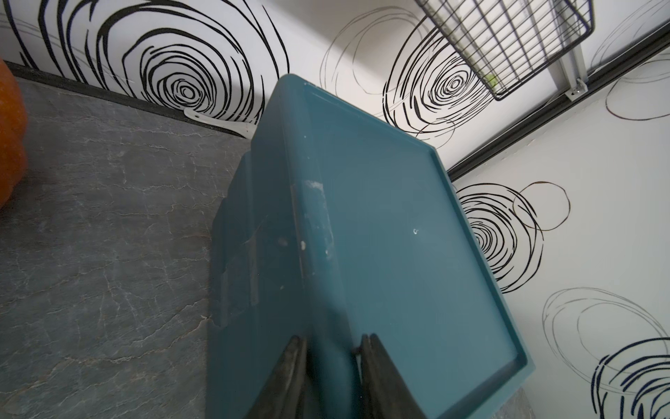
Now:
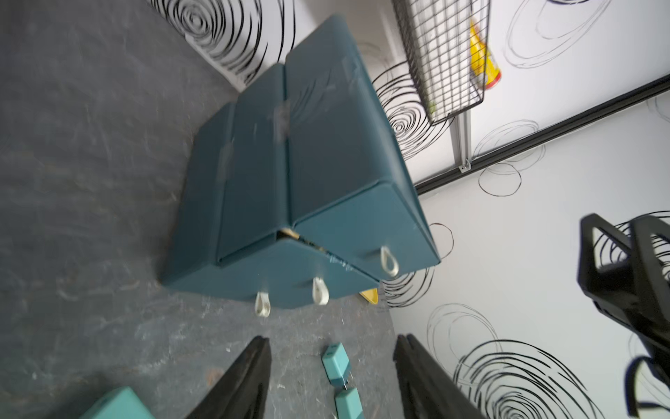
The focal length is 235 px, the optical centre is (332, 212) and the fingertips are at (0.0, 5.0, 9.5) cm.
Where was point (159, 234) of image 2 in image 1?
[197, 367]
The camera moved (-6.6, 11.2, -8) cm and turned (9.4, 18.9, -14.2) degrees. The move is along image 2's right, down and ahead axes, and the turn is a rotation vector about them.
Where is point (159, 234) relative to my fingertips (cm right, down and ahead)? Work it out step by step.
Same point in image 1: (197, 367)
Lens distortion: small
Corrected for the turn = (197, 367) rotated by (-9.4, -18.9, 14.2) degrees = (-43, 434)
Shift in x = -43 - 159 = -202 px
Pixels from centre = -43 - 332 = -375 px
Depth = (focal length · move right - pixels from centre · move ahead) / shift = (235 · (-6.6) - (-375) · (-8)) / (-202) = (-1551 - 3000) / (-202) = -4551 / (-202) = 22.5 cm
Right of the camera = (x - centre x) · depth / focal length = (159 - 332) · 22.5 / 235 = -16.6 cm
Down from the camera = (y - centre y) · depth / focal length = (234 - 212) · 22.5 / 235 = 2.1 cm
Offset = (right, down, depth) - fingertips = (-16.6, 2.1, 22.5) - (0.0, 5.0, 9.5) = (-16.6, -2.9, 13.0) cm
Is that point where the fingertips would close? no
